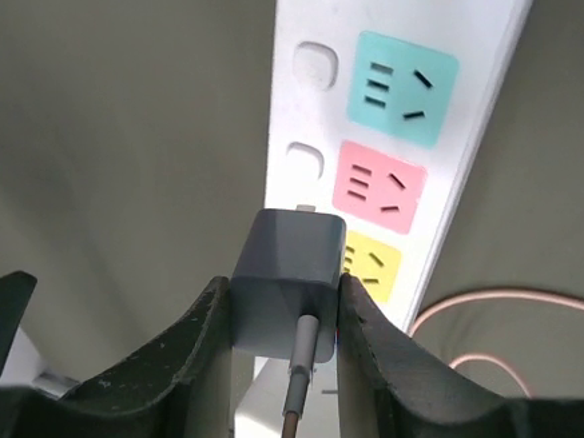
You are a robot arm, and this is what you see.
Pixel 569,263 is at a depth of 21.5 centimeters.
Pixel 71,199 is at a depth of 37.1 centimeters.
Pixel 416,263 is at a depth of 21.6 centimeters.
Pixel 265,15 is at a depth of 21.7 centimeters.
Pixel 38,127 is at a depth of 34.2 centimeters.
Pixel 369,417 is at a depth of 7.8 centimeters.
